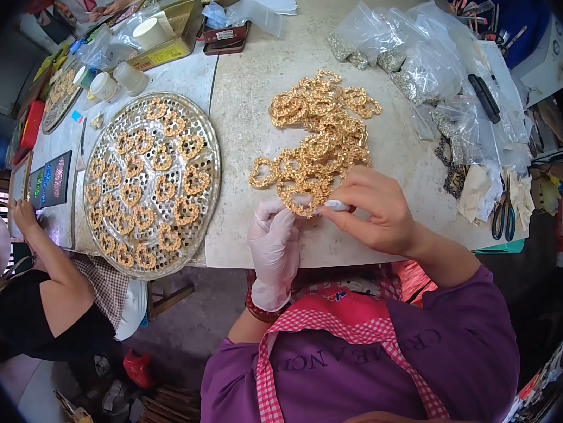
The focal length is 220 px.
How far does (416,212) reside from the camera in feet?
1.038

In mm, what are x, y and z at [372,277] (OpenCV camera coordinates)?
(193, 142, 421)

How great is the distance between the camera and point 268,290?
10.93 inches

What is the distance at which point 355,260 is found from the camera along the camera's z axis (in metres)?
0.319

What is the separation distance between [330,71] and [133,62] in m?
0.422

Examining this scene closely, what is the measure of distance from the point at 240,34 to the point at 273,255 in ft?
1.367

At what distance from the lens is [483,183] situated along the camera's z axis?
27.1 cm

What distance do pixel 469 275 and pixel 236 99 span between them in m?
0.491

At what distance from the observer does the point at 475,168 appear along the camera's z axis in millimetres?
276

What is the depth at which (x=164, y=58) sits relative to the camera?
33.7 centimetres

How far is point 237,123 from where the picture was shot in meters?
0.339

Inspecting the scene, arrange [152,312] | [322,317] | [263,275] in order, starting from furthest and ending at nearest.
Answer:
[152,312] → [263,275] → [322,317]

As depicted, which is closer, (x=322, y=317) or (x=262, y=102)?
(x=322, y=317)

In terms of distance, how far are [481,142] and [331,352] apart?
1.409 feet

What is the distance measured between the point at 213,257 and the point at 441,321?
1.148 feet

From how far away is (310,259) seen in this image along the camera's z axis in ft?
1.060

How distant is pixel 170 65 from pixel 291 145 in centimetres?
34.7

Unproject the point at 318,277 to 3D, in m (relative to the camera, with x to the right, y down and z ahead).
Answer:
(0.081, 0.148, 0.467)

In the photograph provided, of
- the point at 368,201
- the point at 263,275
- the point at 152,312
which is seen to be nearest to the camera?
the point at 368,201

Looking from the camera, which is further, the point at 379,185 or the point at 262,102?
the point at 262,102

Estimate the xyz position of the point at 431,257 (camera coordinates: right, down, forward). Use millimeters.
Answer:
(195, 59, 229)

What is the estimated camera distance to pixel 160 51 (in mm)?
313

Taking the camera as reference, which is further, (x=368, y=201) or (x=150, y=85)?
(x=150, y=85)
